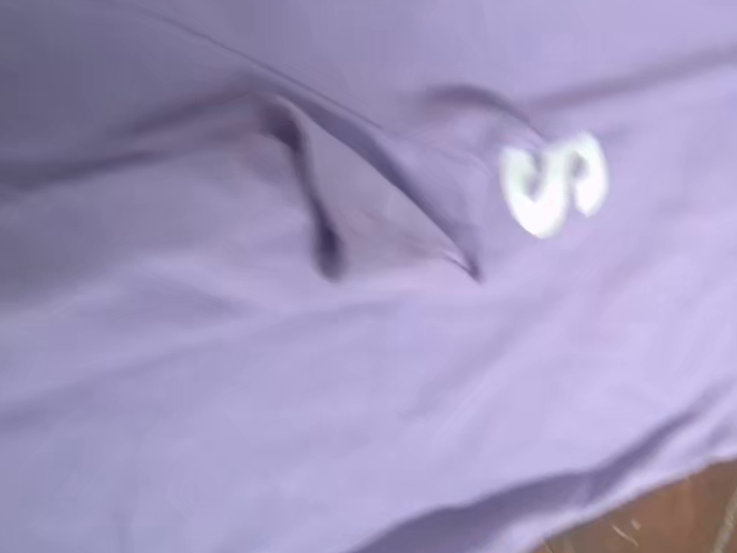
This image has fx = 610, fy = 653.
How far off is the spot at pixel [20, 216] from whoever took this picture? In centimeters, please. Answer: Seen from the camera, the spot at pixel [20, 216] lies at a depth of 14.4 cm.
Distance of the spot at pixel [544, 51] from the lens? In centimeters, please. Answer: The distance between the lens and the spot at pixel [544, 51] is 16.3 cm.
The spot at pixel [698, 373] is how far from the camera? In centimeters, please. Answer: Seen from the camera, the spot at pixel [698, 373] lies at a depth of 22.1 cm.
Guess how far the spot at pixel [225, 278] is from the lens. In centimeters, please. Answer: Looking through the camera, the spot at pixel [225, 278] is about 15.9 cm away.
